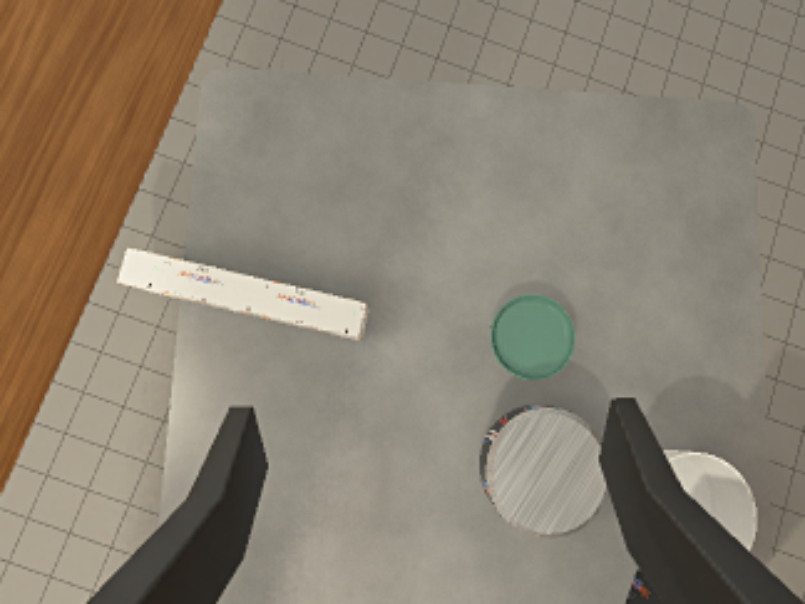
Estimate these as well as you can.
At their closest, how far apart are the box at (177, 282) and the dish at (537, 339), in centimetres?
9
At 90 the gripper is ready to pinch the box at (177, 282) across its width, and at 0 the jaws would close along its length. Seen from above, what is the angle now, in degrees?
14
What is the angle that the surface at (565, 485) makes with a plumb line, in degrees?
90
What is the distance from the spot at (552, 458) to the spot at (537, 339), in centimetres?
9
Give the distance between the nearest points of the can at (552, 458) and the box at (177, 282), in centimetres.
11
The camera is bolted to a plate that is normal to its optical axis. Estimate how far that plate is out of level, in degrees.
6
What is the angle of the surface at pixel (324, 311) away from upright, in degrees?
89
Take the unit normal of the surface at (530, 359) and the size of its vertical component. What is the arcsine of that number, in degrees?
89
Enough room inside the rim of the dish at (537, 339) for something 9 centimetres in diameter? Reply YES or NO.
NO.
